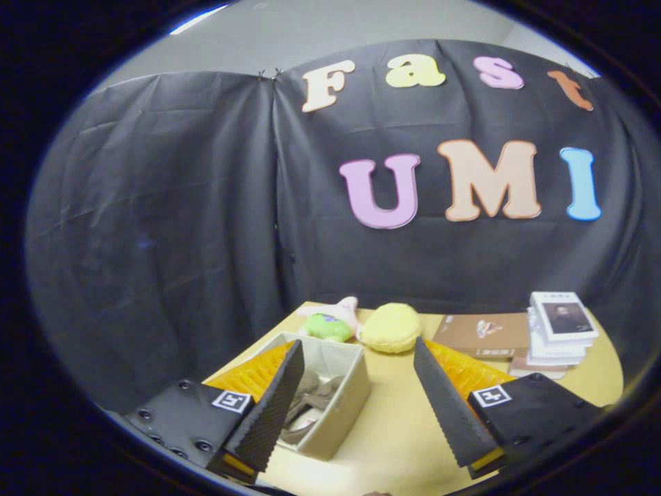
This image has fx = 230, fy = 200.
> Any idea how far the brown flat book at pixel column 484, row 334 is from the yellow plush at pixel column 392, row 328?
~24.7 cm
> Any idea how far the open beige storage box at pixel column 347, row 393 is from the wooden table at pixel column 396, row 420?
~16.3 cm
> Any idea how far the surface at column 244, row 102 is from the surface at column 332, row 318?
~109.4 cm
